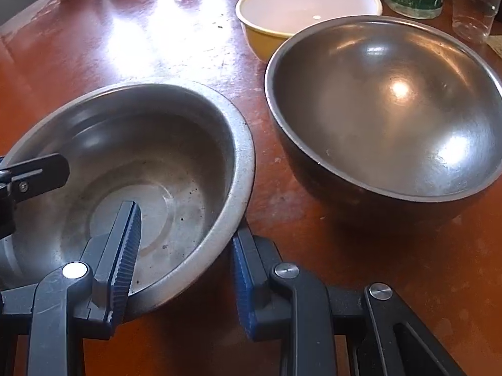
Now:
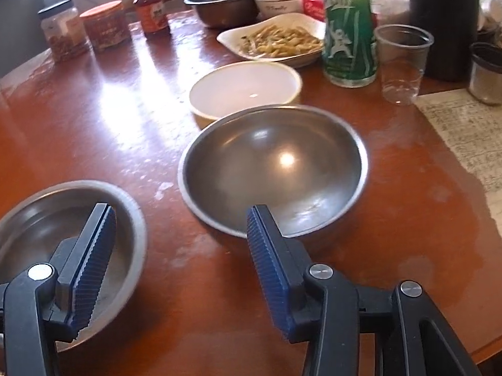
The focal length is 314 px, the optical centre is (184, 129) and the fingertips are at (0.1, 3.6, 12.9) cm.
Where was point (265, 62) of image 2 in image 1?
out of view
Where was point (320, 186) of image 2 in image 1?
[443, 126]
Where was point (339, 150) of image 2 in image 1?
[465, 80]
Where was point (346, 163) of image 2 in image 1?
[477, 98]
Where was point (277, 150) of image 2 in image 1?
[384, 75]
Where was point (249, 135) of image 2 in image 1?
[345, 52]
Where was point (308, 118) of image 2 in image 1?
[418, 36]
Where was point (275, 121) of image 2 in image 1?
[376, 37]
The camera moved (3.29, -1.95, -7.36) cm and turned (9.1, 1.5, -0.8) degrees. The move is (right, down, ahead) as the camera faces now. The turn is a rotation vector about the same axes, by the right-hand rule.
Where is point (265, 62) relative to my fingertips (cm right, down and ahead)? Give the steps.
In image 1: out of view, so can't triangulate
Depth ≈ 32.6 cm
Right of the camera ≈ 8.8 cm
Down from the camera ≈ -7.2 cm
From the fingertips = (right, down, depth) - fingertips = (8.8, -7.2, 32.6) - (0.1, 3.6, 12.9) = (8.7, -10.8, 19.7) cm
Between the fingers? no
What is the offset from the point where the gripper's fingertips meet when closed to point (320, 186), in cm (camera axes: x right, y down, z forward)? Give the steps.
In image 1: (443, 126)
Lens distortion: too large to triangulate
Depth ≈ 18.8 cm
Right of the camera ≈ 8.8 cm
Down from the camera ≈ 3.7 cm
From the fingertips = (right, down, depth) - fingertips = (8.8, 3.7, 18.8) - (0.1, 3.6, 12.9) = (8.7, 0.1, 5.9) cm
Between the fingers? no
